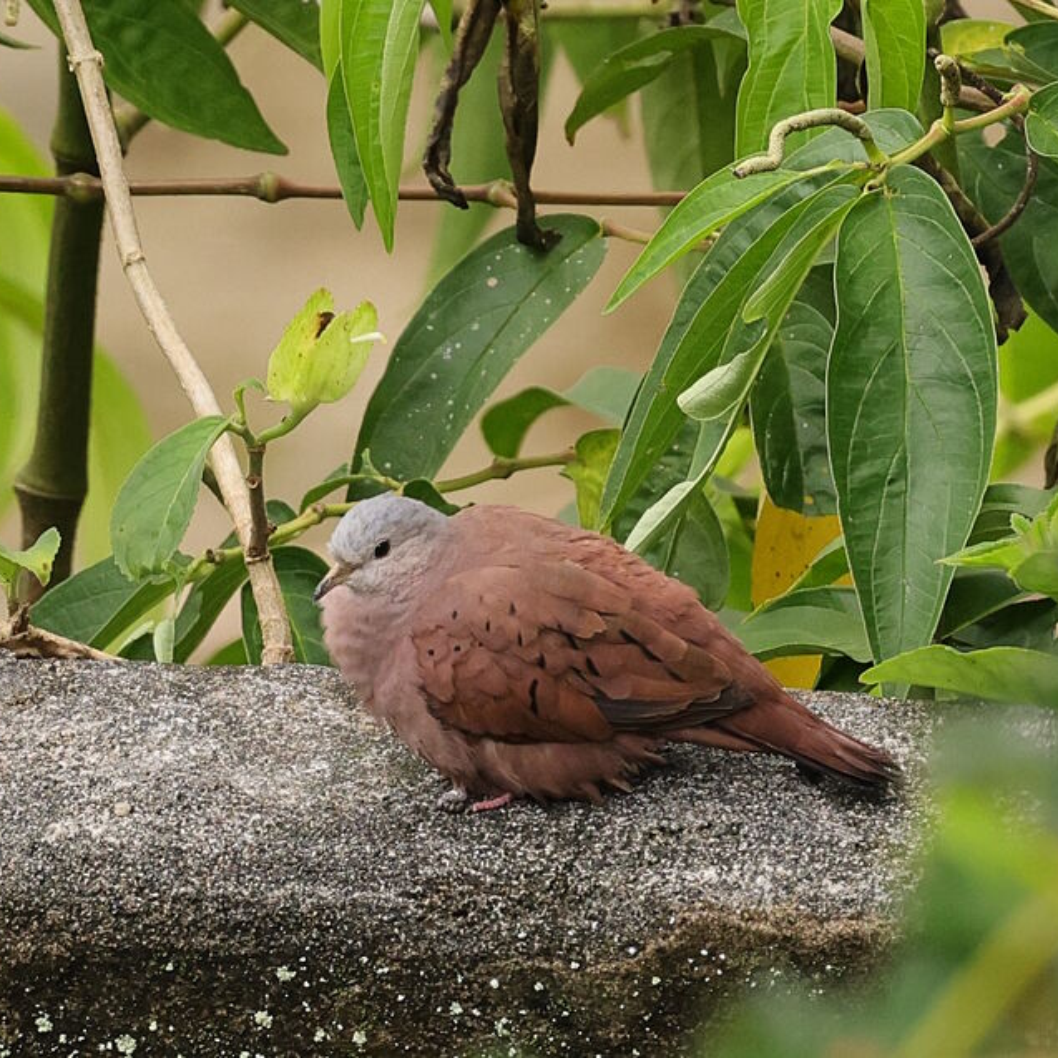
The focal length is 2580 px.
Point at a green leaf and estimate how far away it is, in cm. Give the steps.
Position in the image: (907, 404)
Endpoints: (904, 650), (911, 168)
Apparent size = √((911 - 904)² + (650 - 168)²) = 482 px
Physical size ≈ 11.8 cm
Distance from the camera = focal length · physical size / apparent size = 2580 · 11.8 / 482 = 63.2 cm
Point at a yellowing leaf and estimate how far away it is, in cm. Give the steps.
Position in the image: (783, 572)
Endpoints: (786, 510), (789, 686)
Apparent size = √((789 - 786)² + (686 - 510)²) = 176 px
Physical size ≈ 5.6 cm
Distance from the camera = focal length · physical size / apparent size = 2580 · 5.6 / 176 = 82.1 cm
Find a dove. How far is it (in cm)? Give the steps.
Position in the image: (548, 658)
Endpoints: (319, 583), (892, 768)
Apparent size = √((892 - 319)² + (768 - 583)²) = 602 px
Physical size ≈ 14.7 cm
Distance from the camera = focal length · physical size / apparent size = 2580 · 14.7 / 602 = 63.0 cm
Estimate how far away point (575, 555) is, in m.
0.64
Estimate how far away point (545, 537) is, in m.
0.65
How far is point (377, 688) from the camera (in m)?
0.65
